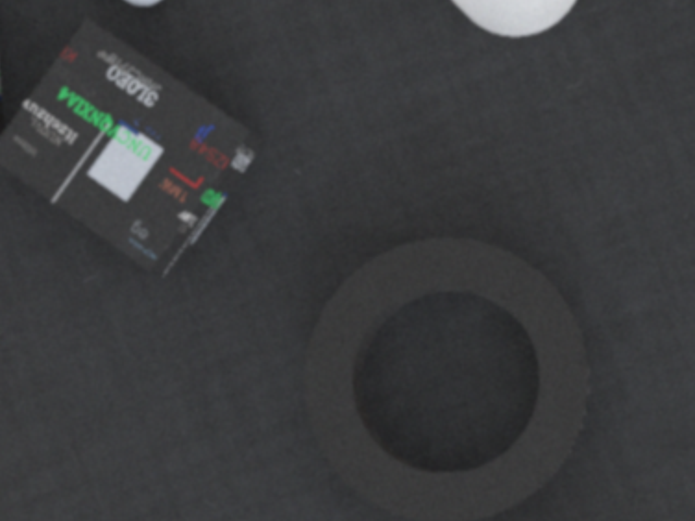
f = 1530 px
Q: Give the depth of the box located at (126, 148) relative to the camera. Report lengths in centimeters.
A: I'd say 64.6 cm.
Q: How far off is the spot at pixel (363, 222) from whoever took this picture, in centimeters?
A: The camera is 65.4 cm from the spot at pixel (363, 222).
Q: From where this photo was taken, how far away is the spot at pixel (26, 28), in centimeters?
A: Close to 68.9 cm.
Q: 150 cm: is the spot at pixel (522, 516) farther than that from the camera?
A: no
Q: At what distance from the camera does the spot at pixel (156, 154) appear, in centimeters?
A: Close to 64.4 cm.
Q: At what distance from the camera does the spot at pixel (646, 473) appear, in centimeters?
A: About 62.2 cm.
